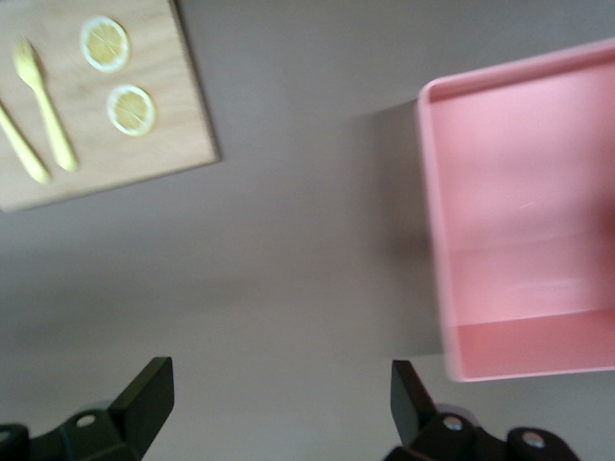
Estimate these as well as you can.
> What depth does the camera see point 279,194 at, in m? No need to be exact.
Close to 0.48 m.
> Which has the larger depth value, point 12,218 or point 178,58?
Looks like point 12,218.
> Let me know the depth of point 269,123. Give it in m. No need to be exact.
I'd say 0.45 m.
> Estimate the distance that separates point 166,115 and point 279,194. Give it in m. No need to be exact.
About 0.17 m apart.
